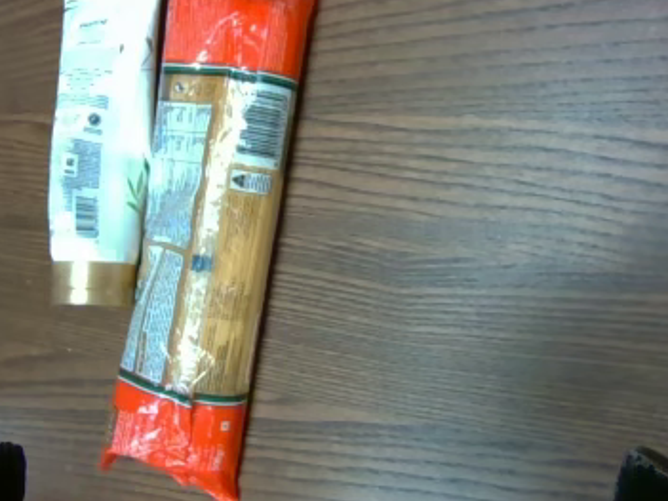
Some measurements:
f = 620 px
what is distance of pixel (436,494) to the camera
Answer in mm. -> 332 mm
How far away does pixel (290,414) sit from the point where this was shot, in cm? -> 36.2 cm
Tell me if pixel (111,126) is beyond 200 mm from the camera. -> yes
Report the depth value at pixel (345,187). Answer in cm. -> 34.7 cm
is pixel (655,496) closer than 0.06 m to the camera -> no
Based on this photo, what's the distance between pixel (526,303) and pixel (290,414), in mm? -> 149 mm
